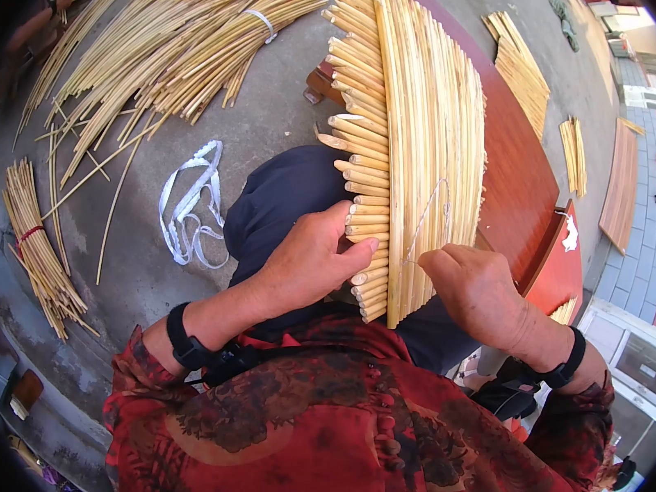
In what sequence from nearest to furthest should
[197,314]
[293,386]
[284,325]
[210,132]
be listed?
1. [293,386]
2. [197,314]
3. [284,325]
4. [210,132]

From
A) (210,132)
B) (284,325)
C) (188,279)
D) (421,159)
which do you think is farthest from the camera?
(188,279)

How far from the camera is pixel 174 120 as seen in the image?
51.0cm

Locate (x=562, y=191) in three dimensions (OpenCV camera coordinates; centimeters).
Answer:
(136.7, -31.5, 96.6)

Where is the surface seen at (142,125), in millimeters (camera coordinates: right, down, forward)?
(-488, -311, 470)

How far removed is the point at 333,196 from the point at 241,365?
0.618 feet

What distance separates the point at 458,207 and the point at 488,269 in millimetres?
252

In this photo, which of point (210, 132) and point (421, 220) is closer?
point (421, 220)

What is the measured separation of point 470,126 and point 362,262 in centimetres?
39.9

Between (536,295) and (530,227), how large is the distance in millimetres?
242

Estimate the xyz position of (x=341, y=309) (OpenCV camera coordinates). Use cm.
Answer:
(1.7, 8.4, 32.8)

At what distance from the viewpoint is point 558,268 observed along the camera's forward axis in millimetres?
670

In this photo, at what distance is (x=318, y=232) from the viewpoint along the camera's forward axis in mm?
195

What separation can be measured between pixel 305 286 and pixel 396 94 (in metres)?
0.219

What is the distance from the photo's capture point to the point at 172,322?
19.8 centimetres

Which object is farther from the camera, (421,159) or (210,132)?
(210,132)

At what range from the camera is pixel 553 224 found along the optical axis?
66.5 centimetres

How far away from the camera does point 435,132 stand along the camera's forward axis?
0.987 ft

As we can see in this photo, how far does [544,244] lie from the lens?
0.667m

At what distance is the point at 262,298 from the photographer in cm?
19.7

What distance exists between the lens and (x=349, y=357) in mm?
243

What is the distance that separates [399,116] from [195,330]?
11.48 inches

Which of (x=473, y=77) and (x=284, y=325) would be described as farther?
(x=473, y=77)
